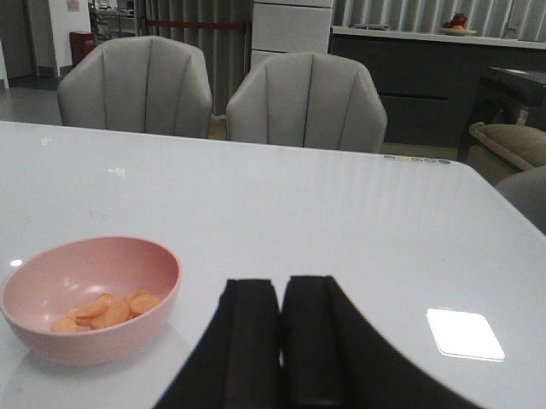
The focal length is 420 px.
Is the pink bowl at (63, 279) still farther away than 0.15 m along the line the tool tip is pointing?
Answer: yes
Am I to the right of the pink bowl, meaning I should slide left?
Answer: yes
